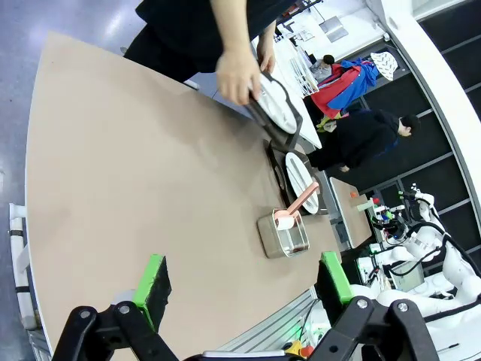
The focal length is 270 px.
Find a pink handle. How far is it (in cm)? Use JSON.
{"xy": [314, 186], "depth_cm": 68.3}
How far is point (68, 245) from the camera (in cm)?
29.4
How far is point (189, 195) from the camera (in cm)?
52.1
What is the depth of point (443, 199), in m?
3.78
